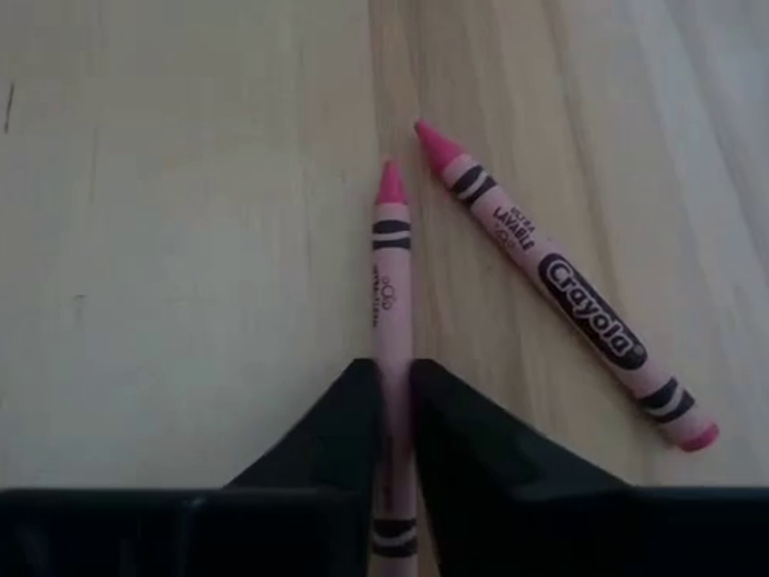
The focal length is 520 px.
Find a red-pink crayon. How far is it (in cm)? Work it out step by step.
Pixel: (667, 403)
Opposite edges: (420, 121), (704, 446)
Size in pixels = sqrt((704 - 420)**2 + (446 - 121)**2) = 432 px
Actual size ~ 9.0 cm
Distance = focal length * actual size / size in pixels = 520 * 9.0 / 432 = 10.8 cm
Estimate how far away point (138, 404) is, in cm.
10.5
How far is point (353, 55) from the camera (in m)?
0.127
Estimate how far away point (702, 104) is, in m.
0.125
